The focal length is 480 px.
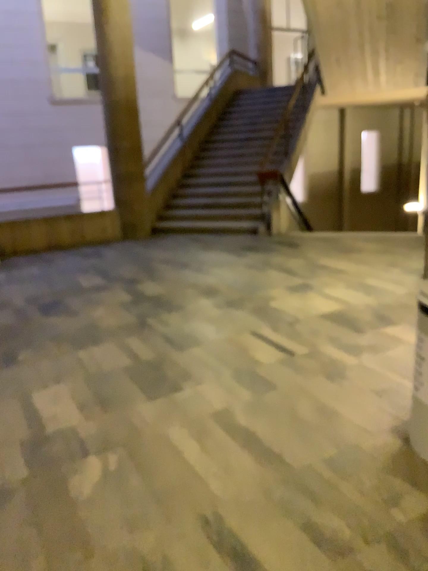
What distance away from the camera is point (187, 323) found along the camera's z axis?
379 centimetres

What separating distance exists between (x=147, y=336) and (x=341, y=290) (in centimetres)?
189

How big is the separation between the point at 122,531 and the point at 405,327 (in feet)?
8.16

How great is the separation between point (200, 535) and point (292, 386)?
1.18 metres

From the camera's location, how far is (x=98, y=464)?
2150mm

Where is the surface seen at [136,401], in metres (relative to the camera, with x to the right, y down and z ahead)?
(-0.43, 0.68, 2.68)

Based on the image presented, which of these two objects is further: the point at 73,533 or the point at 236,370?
the point at 236,370

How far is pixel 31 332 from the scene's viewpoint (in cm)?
379

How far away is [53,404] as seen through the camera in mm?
2697

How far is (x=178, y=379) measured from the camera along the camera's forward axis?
291 centimetres

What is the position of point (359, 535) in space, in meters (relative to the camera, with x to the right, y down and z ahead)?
(0.51, 0.90, 1.70)

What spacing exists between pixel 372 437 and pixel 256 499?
683mm

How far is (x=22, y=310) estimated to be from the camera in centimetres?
432

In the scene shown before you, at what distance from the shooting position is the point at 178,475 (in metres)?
2.06

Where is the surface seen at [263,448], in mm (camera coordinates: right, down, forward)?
(228, 770, 2209)

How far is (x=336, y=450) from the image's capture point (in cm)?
216

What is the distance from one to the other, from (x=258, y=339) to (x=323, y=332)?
48 centimetres

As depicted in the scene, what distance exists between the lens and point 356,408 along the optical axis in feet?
8.16

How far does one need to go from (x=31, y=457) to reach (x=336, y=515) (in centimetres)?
137
